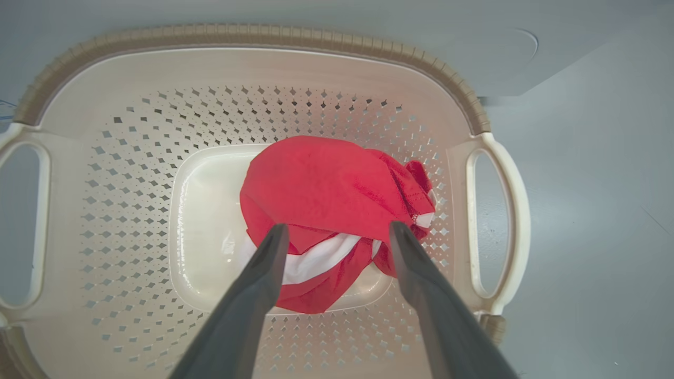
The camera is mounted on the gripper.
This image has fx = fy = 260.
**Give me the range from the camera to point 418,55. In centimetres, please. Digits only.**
13.8

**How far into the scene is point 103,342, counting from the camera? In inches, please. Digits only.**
6.0

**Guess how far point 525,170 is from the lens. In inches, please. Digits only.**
13.2

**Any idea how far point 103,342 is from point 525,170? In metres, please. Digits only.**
0.456

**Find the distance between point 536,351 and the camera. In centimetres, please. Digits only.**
33.9

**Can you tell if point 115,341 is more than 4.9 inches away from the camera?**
Yes

